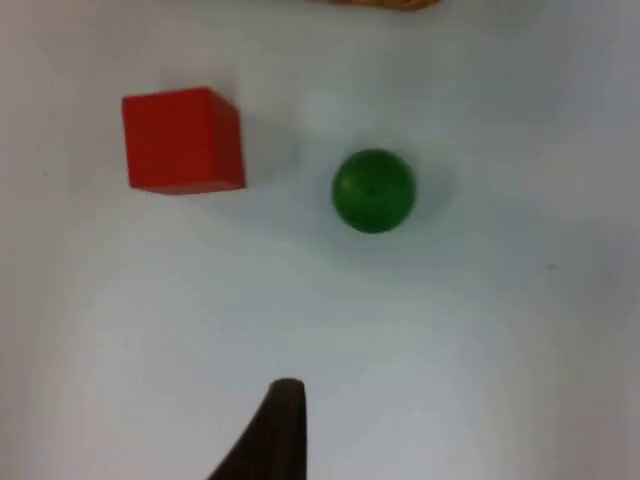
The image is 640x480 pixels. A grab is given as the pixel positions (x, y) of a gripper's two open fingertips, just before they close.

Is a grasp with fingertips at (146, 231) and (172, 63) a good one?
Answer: Yes

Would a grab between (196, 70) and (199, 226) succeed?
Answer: Yes

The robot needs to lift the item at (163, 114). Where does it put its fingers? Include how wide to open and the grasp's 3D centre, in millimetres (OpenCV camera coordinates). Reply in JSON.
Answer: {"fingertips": [[184, 79], [195, 219]], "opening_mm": 74, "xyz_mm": [-68, -57, 322]}

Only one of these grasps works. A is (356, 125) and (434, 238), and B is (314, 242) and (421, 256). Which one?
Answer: A

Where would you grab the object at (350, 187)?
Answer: [[329, 235], [422, 152]]

